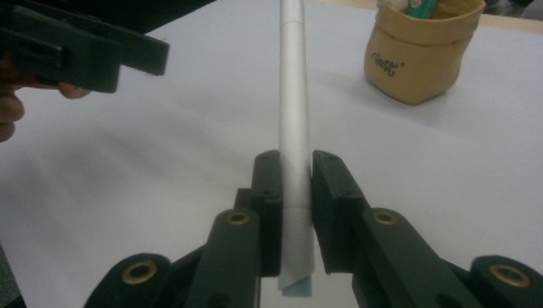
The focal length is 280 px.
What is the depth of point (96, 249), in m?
0.191
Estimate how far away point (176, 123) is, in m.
0.279
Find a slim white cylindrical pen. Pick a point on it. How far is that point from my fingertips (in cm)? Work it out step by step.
Where the fingertips would meet: pixel (292, 175), depth ≈ 11.2 cm
Slim white cylindrical pen: pixel (293, 96), depth ≈ 10.4 cm
Ahead = object depth − fingertip depth = 10.4 − 11.2 = -0.8 cm
Right of the fingertips ≈ 0.0 cm
Down from the fingertips ≈ -3.0 cm
Total distance = √(ahead² + right² + down²) = √((-0.8)² + 0.0² + (-3.0)²) = 3.1 cm
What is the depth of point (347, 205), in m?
0.072
